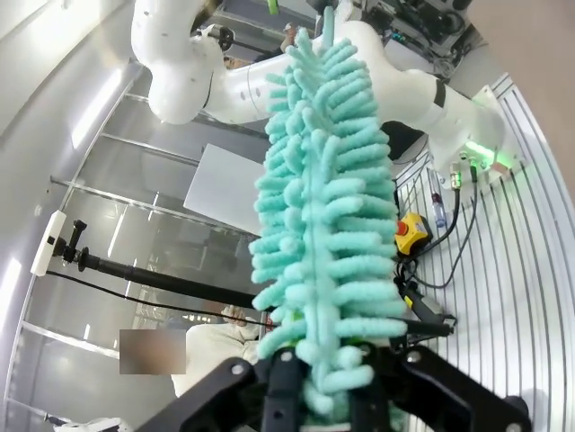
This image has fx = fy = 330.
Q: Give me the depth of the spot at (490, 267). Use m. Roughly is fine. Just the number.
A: 0.54
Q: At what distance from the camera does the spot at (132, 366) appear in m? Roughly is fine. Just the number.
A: 1.37
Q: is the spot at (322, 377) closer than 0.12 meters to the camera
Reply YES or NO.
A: YES.
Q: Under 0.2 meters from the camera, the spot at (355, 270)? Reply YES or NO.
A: YES.
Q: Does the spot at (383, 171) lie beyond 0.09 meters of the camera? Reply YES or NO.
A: YES.
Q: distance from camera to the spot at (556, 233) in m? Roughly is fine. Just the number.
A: 0.41
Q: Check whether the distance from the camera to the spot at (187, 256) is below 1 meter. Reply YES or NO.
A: NO.
